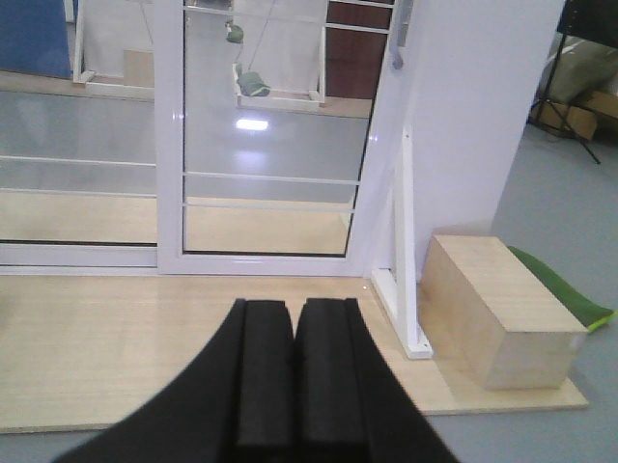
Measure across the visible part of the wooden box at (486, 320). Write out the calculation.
Physical size ≈ 31.8 cm
Edges: (459, 347), (533, 276)
Size in the image = √((533 - 459)² + (347 - 276)²) = 103 px
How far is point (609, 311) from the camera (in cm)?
167.2
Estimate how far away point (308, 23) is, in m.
1.34
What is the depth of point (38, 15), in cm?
124.1
